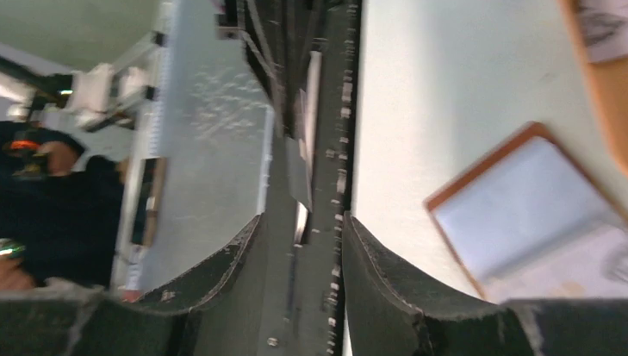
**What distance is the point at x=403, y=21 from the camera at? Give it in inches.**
14.5

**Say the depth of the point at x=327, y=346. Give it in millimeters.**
354

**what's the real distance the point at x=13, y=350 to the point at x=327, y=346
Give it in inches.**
14.1

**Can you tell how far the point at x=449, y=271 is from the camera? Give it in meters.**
0.291

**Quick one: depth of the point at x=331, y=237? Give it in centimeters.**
37.6

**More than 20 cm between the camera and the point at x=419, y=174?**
yes

